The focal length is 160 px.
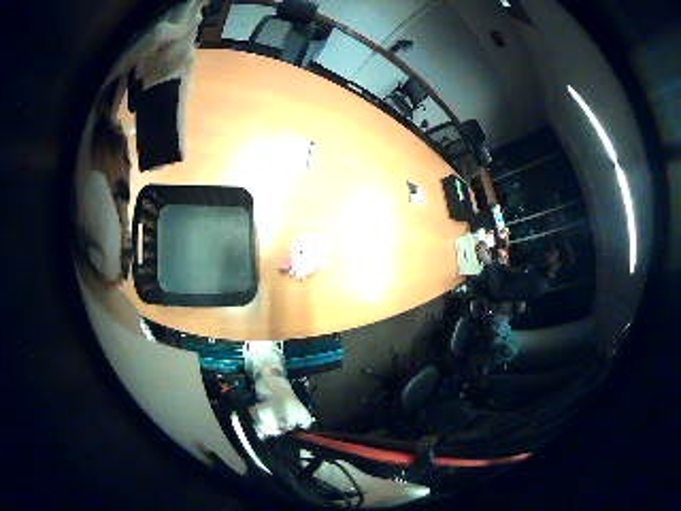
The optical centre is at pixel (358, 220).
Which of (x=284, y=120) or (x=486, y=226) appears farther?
(x=486, y=226)

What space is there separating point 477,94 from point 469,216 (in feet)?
8.946

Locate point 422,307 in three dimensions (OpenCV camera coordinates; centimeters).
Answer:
(82.6, 119.2, 185.0)

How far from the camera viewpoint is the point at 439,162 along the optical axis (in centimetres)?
148.7

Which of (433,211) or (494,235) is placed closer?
(433,211)

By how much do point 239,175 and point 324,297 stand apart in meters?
0.523

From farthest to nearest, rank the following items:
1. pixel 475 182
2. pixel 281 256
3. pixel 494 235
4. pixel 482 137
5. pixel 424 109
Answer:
pixel 475 182
pixel 424 109
pixel 494 235
pixel 482 137
pixel 281 256

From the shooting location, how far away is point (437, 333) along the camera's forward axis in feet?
6.306

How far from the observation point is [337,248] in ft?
1.993

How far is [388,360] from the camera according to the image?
4.462 feet

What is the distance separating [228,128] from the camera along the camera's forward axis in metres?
0.448

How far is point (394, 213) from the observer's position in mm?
853

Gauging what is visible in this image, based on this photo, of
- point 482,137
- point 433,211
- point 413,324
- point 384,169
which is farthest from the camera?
point 413,324

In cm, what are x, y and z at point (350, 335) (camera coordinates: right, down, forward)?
(-9.2, 107.0, 123.7)

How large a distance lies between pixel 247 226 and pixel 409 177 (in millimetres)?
972

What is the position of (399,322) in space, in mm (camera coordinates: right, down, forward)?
(443, 1194, 1578)

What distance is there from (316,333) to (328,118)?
98.3cm

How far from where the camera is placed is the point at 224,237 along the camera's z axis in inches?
15.20

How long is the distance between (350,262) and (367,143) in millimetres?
670

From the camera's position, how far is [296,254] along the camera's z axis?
443 millimetres

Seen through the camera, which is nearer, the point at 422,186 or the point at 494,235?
the point at 422,186

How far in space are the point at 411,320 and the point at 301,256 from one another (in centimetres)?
188.8

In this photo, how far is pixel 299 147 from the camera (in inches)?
24.23
